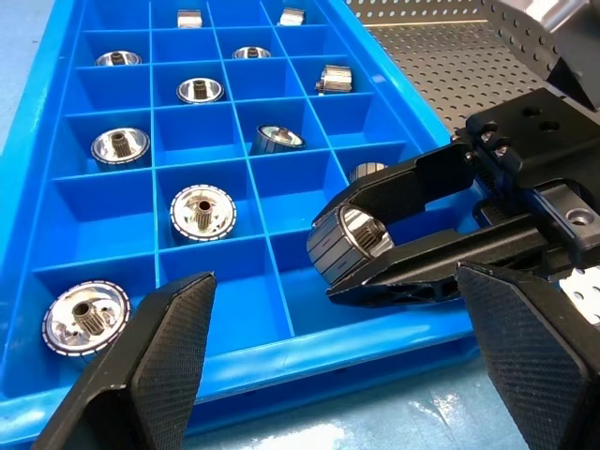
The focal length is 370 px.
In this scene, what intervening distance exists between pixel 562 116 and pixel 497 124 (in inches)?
0.84

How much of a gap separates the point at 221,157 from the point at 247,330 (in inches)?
4.78

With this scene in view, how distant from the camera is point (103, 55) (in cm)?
26.1

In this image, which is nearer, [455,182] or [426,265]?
[426,265]

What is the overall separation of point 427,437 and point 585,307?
12.7 centimetres

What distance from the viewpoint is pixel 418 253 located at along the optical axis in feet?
0.41

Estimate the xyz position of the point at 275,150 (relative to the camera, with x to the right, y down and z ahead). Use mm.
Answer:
(-15, -48, 228)

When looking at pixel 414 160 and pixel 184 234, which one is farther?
pixel 184 234

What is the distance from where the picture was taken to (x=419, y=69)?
0.38 metres

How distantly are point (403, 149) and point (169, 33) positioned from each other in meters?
0.19

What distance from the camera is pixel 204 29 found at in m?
0.27

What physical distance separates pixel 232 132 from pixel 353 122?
87mm

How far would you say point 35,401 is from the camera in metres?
0.11

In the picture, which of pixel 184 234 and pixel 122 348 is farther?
pixel 184 234

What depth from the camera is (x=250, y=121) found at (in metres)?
0.25

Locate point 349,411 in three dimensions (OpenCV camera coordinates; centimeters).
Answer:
(2.3, 8.4, 16.9)

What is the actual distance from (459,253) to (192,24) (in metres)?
0.28

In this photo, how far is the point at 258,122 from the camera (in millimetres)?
251

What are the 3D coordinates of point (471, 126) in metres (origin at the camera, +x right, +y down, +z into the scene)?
(0.070, -0.042, 0.150)

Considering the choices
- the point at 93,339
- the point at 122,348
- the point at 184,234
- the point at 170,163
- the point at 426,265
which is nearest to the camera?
the point at 122,348

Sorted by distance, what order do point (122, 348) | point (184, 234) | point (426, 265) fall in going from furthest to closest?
point (184, 234) → point (426, 265) → point (122, 348)

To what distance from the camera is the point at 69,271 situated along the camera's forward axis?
15.9 centimetres

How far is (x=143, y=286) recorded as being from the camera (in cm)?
18.2
